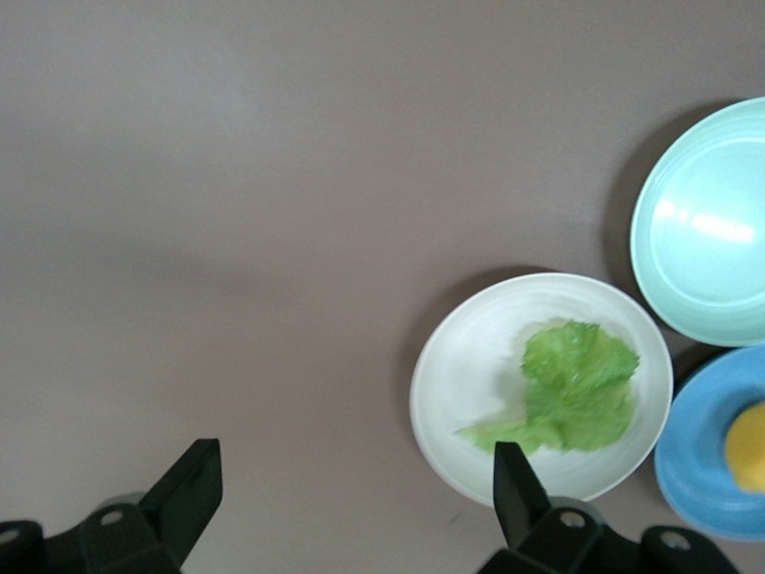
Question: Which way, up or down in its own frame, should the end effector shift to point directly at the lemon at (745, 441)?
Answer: down

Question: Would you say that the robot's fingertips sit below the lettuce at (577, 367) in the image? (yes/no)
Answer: yes

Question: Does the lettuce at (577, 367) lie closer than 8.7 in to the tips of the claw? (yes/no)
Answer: no

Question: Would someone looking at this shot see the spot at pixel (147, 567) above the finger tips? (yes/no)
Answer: no

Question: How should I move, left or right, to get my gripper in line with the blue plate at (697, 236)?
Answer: right

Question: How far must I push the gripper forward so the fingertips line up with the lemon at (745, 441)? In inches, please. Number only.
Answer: 9.1

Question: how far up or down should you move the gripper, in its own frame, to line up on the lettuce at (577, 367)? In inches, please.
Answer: down: 1.0

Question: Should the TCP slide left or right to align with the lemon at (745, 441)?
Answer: right

